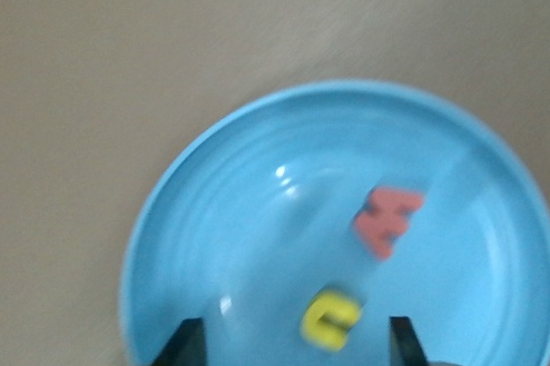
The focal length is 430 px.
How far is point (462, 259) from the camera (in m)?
0.21
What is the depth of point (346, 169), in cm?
20.6
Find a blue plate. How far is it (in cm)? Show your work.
Pixel: (245, 231)
Opposite edges: (124, 337), (536, 189)
Size in the image = sqrt((536 - 124)^2 + (337 - 189)^2) = 438 px
Actual size: about 19.2 cm
Distance from the camera = focal length * actual size / size in the image = 430 * 19.2 / 438 = 18.8 cm
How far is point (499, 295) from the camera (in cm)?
21.0
